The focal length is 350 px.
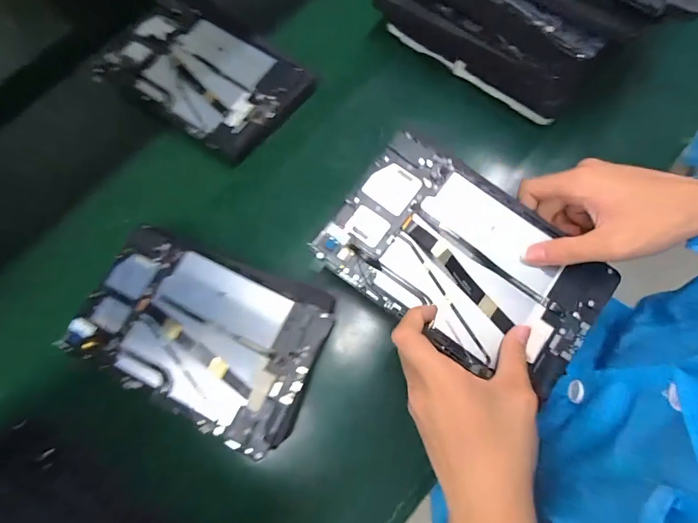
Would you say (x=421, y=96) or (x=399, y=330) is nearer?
(x=399, y=330)

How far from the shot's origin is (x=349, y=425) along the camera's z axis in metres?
0.36

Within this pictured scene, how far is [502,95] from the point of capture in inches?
16.60

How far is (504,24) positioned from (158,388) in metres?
0.50

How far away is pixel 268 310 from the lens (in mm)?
367

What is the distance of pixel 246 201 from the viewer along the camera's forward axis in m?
0.42

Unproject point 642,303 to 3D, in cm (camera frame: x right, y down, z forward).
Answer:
(30.6, 4.4, 35.7)

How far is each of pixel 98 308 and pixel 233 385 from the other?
16.6 cm

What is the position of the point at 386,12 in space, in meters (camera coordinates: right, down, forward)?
(0.045, -0.301, 0.424)

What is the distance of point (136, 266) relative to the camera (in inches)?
15.32

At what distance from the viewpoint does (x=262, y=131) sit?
43.9 centimetres

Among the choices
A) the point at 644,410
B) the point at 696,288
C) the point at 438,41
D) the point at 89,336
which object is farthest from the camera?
the point at 438,41

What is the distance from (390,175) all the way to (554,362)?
22.2cm

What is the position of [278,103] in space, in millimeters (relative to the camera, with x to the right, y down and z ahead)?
(-86, -196, 442)

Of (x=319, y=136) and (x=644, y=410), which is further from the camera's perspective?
(x=319, y=136)

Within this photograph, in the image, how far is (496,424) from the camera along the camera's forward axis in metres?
0.24

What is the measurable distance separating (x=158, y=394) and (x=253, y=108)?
336 mm

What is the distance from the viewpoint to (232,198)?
0.42 meters

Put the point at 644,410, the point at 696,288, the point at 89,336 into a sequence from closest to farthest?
the point at 644,410 → the point at 696,288 → the point at 89,336

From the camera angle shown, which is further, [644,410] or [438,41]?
[438,41]

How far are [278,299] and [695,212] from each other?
14.28 inches

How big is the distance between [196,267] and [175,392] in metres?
0.12

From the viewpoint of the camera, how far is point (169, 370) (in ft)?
1.19
